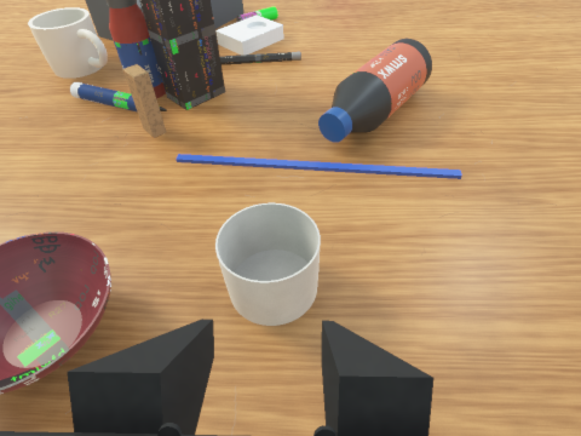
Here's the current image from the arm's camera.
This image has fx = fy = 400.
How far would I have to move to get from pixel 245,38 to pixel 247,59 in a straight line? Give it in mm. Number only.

40

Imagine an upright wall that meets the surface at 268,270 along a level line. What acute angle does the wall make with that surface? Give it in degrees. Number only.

90

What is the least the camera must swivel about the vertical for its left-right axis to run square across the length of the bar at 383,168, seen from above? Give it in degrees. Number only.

80

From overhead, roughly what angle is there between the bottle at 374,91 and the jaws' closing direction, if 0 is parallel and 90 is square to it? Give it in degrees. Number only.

53

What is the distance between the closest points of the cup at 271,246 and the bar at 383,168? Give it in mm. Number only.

102

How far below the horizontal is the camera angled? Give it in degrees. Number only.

46

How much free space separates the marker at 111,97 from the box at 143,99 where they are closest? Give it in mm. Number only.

13

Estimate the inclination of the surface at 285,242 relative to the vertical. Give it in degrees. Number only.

2

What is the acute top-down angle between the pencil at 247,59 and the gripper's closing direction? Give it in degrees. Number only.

4

